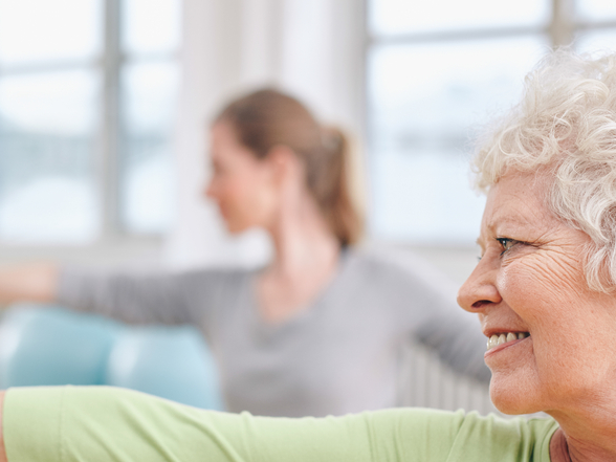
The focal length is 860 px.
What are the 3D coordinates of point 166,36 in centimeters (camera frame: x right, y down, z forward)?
(-63, -86, 382)

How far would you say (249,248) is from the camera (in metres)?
3.32

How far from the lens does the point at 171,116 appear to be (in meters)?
3.91

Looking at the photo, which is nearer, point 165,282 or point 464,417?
point 464,417

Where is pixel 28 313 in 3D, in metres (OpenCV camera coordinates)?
(-0.91, 0.27, 2.79)

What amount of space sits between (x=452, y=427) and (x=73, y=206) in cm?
313

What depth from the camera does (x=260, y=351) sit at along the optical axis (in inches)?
71.3

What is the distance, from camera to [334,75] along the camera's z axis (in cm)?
348

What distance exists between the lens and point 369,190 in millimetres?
3644

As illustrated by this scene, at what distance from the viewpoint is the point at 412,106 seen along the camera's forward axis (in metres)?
3.53

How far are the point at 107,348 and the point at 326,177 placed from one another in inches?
47.6

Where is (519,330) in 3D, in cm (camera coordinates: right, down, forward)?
(23, 11, 93)

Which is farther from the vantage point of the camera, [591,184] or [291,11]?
[291,11]

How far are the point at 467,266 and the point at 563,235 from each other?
235 cm

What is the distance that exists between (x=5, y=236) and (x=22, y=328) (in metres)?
0.36

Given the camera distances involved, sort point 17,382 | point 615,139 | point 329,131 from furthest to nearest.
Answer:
point 17,382, point 329,131, point 615,139

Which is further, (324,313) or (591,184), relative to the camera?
(324,313)

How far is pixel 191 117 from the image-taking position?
3.34 m

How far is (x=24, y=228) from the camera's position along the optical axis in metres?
3.14

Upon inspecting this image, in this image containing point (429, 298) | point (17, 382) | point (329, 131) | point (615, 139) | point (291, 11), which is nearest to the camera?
point (615, 139)

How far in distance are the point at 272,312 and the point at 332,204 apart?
33 cm

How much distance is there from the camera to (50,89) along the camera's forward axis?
3.52m

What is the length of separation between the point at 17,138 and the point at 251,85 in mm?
891
